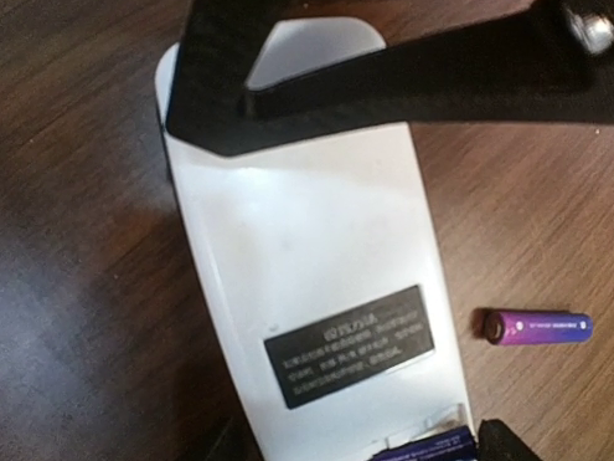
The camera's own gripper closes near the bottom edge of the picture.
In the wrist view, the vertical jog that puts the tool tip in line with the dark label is 1.0 inches up.
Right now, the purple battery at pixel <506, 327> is 2.1 inches from the gripper tips.
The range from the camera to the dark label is 3.4 inches.
